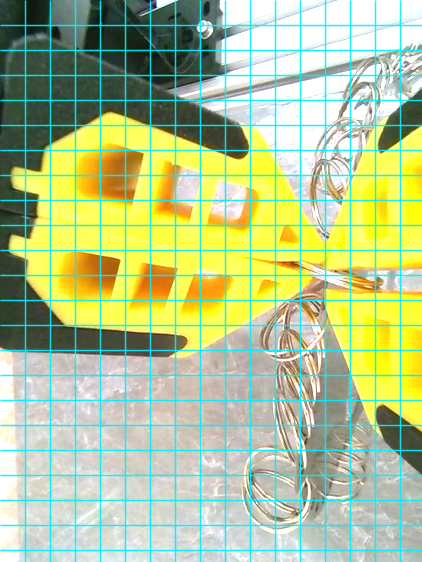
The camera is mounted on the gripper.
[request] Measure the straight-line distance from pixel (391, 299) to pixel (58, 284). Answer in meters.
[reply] Best guess: 0.061 metres.
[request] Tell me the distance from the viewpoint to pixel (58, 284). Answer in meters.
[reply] That's 0.065 metres.
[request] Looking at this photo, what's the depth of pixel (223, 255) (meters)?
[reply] It's 0.074 metres away.
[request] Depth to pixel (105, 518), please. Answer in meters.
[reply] That's 0.435 metres.
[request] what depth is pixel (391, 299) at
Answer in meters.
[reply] Maybe 0.061 metres.
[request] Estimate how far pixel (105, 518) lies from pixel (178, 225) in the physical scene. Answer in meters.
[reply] My estimate is 0.497 metres.
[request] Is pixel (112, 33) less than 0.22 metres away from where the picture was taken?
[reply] No
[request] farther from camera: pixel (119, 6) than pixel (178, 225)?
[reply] Yes
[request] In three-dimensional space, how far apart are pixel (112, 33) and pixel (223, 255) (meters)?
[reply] My estimate is 0.306 metres.
